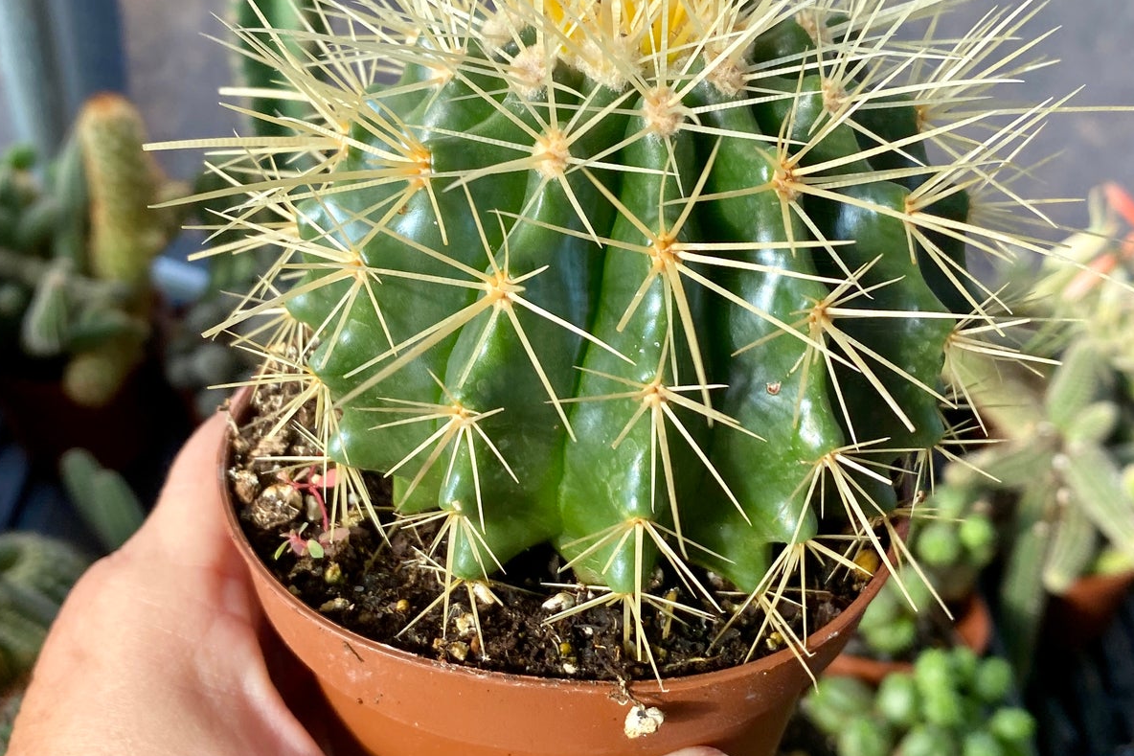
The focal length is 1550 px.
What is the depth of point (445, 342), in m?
0.263
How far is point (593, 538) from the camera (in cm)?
26.4
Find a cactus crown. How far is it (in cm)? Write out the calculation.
Position in the image: (627, 217)
Edges: (229, 195), (1011, 240)
Apparent size = √((1011 − 229)² + (240 − 195)²) = 783 px
Actual size ≈ 13.2 cm
Depth = focal length × actual size ÷ apparent size = 1550 × 13.2 ÷ 783 = 26.1 cm
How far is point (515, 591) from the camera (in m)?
0.280
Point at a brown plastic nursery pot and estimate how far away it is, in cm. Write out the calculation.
Position in the image: (506, 713)
Edges: (323, 691), (782, 729)
Apparent size = √((782 − 323)² + (729 − 691)²) = 461 px
Actual size ≈ 8.4 cm
Depth = focal length × actual size ÷ apparent size = 1550 × 8.4 ÷ 461 = 28.2 cm
